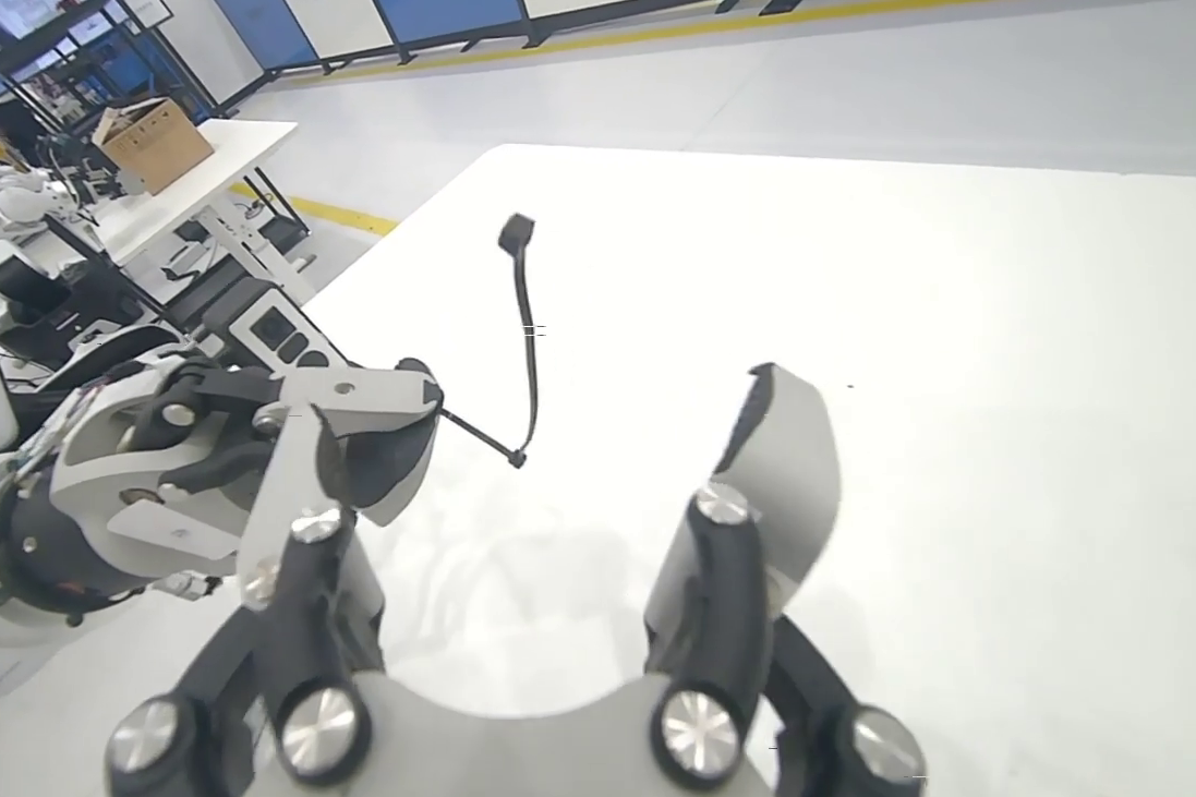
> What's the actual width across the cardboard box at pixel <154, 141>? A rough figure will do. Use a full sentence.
The breadth of the cardboard box at pixel <154, 141> is about 22 cm.
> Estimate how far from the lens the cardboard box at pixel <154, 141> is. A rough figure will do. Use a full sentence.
In camera coordinates, the cardboard box at pixel <154, 141> has a depth of 133 cm.
